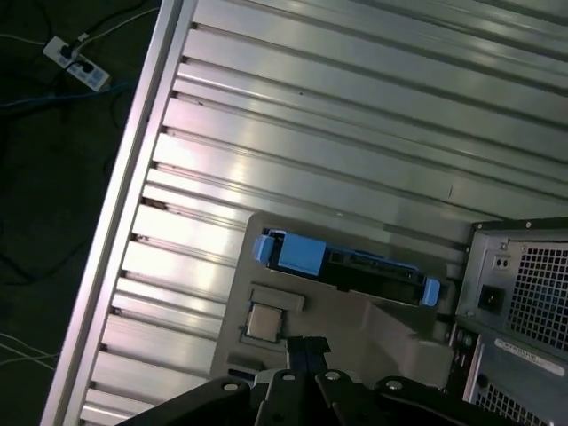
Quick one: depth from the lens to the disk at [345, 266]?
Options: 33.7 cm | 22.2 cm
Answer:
22.2 cm
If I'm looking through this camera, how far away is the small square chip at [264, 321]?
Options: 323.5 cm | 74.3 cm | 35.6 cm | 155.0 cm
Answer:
35.6 cm
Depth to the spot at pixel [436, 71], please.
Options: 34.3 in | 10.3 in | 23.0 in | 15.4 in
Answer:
15.4 in
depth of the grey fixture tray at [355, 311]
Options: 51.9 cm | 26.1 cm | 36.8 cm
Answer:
36.8 cm
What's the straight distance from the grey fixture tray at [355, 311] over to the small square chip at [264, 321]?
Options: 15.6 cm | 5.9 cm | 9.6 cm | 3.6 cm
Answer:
9.6 cm
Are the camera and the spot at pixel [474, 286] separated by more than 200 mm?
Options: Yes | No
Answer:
Yes
